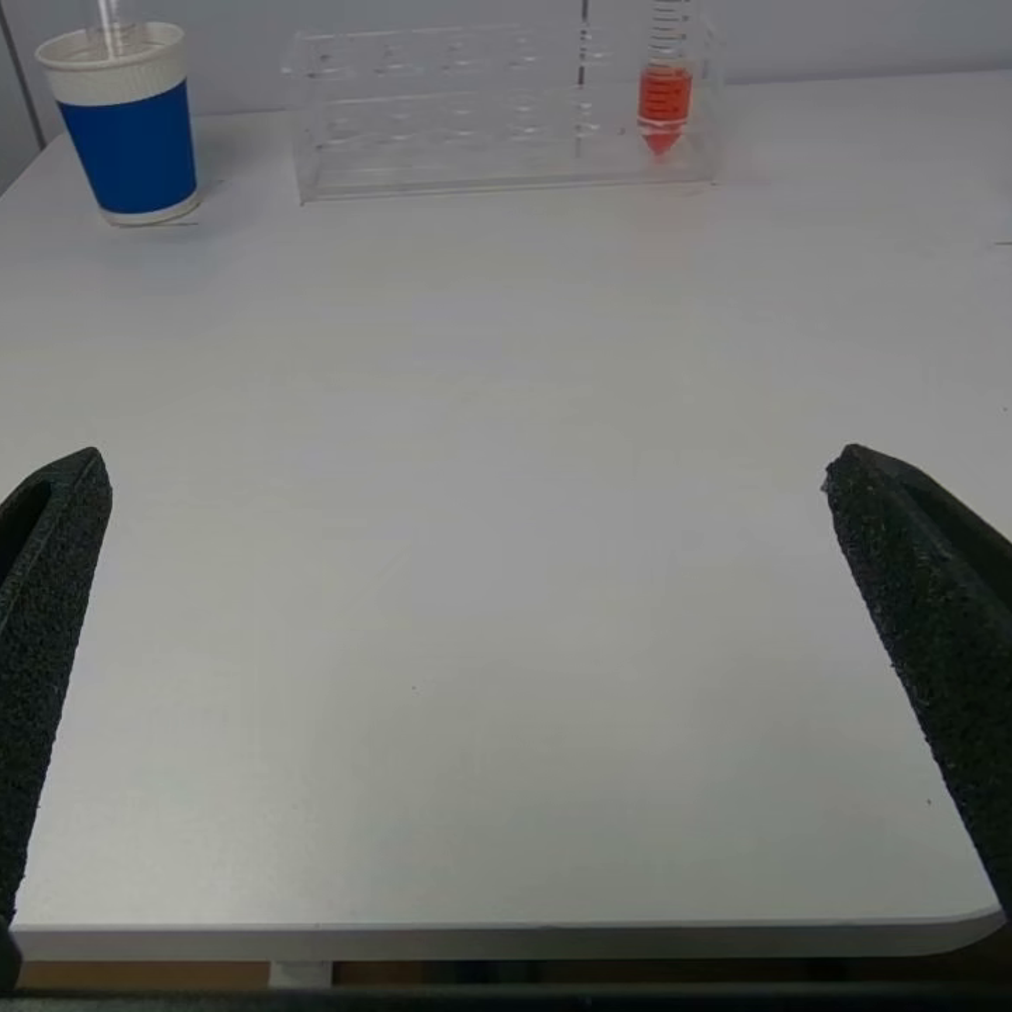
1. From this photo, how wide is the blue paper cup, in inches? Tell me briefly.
It's about 2.5 inches across.
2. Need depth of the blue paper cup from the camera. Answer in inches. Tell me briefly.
Looks like 18.5 inches.
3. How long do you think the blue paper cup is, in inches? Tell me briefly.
I'd guess 3.6 inches.
